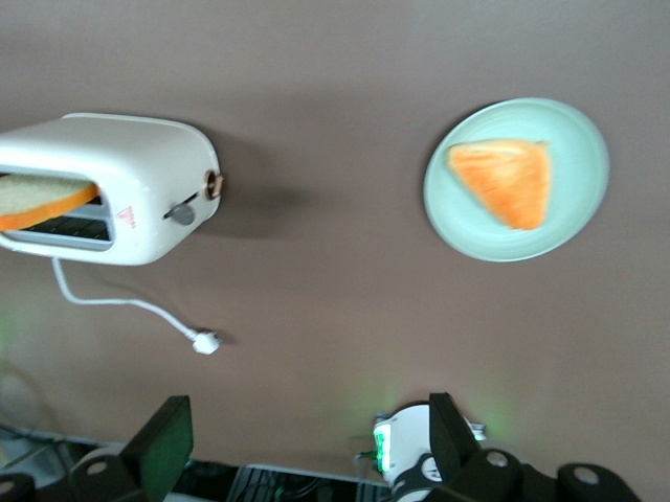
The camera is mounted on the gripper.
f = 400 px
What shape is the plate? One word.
Round
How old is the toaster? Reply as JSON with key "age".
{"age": "can't tell from the photo"}
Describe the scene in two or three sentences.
A white toaster with a slice of bread sticking out of its slot sits on a brownish-grey surface, its white cord and plug lying loose. To the right is a pale mint plate holding a triangular orange-and-white piece that looks like bread. Black gripper parts and a white device with a green light appear along the bottom edge.
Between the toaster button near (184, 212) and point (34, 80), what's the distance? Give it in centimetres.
31.8 cm
